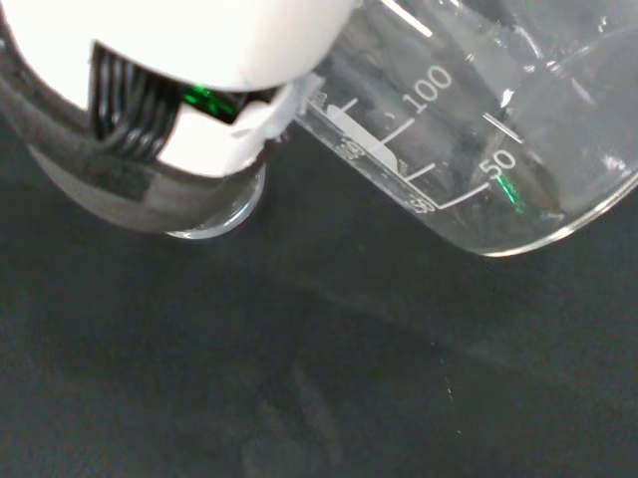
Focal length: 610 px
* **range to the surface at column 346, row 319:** 26.6 centimetres
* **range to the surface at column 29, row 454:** 25.5 centimetres
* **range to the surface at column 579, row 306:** 26.2 centimetres
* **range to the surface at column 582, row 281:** 26.5 centimetres
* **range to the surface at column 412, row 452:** 24.8 centimetres
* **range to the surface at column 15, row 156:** 29.6 centimetres
